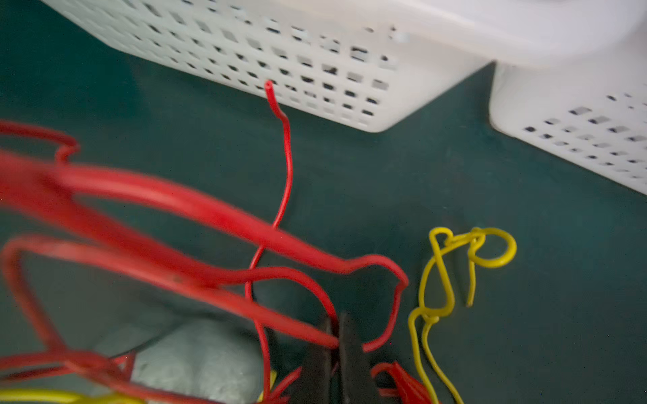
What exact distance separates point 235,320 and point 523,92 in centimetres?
18.7

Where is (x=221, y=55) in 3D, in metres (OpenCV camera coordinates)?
(-0.052, -0.060, 0.104)

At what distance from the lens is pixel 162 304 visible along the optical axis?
0.12 meters

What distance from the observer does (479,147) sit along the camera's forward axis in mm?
163

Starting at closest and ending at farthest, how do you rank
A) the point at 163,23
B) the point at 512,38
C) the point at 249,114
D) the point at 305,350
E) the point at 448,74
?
1. the point at 512,38
2. the point at 448,74
3. the point at 163,23
4. the point at 305,350
5. the point at 249,114

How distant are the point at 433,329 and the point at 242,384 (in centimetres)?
10.3

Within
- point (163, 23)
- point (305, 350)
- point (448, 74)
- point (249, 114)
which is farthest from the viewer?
point (249, 114)

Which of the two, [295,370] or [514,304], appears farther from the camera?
[514,304]

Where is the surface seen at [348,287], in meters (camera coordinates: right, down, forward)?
(0.008, 0.049, 0.129)

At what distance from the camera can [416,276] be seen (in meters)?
0.13

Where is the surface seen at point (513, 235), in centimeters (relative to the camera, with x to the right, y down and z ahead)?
(11.5, 2.5, 14.7)

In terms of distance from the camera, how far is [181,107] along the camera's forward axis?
0.15 m

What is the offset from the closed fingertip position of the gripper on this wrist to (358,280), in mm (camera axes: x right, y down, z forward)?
(15, -5, 36)

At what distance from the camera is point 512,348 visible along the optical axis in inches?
5.05

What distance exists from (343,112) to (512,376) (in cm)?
16.4

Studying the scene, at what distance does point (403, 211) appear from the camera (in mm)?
144

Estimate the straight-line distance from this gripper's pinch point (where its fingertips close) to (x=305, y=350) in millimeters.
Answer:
37

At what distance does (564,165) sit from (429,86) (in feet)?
0.52

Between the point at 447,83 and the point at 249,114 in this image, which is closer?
the point at 447,83

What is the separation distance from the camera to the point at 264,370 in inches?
4.47

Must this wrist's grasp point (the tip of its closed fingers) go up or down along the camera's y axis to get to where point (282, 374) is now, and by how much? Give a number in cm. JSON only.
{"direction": "down", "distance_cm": 3.4}

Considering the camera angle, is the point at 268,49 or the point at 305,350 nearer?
the point at 268,49

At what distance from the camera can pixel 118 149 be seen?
13.6 centimetres

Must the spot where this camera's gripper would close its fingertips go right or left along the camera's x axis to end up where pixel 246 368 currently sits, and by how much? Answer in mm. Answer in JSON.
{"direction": "left", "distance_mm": 43}

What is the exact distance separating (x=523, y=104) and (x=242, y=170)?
163 millimetres

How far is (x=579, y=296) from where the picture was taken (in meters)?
0.14

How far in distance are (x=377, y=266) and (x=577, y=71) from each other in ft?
0.40
